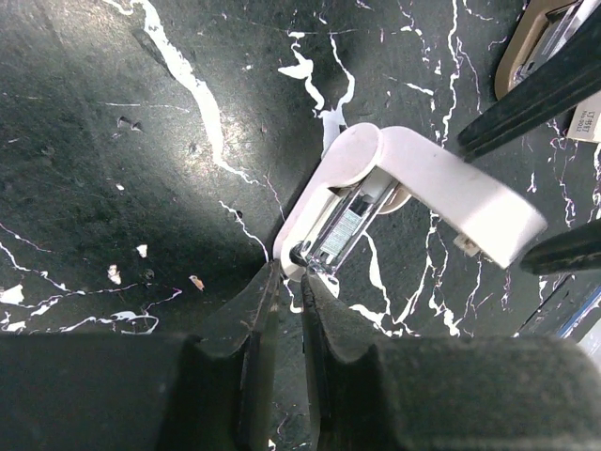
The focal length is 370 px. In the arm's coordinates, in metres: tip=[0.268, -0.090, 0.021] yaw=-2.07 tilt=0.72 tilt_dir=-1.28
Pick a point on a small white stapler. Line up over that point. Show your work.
Small white stapler: at (372, 169)
Going straight down, the gripper lands at: (289, 274)
Offset right in the picture ≈ 0.022 m
Offset up in the picture ≈ 0.045 m
Picture right, in the arm's axes = (cos(yaw), sin(yaw)) = (cos(-2.07), sin(-2.07)) = (-0.479, -0.878)
Picture up, in the arm's axes = (-sin(yaw), cos(yaw)) = (0.878, -0.479)
Move = offset right × picture right + offset up × picture up = 0.022 × (-0.479, -0.878) + 0.045 × (0.878, -0.479) = (0.029, -0.041) m
New position = tip + move = (0.268, -0.090) + (0.029, -0.041) = (0.297, -0.131) m
Length of the move = √(0.029² + (-0.041)²) = 0.050 m
Lined up to begin with (within 0.02 m)? 0.050 ≥ 0.02, so no
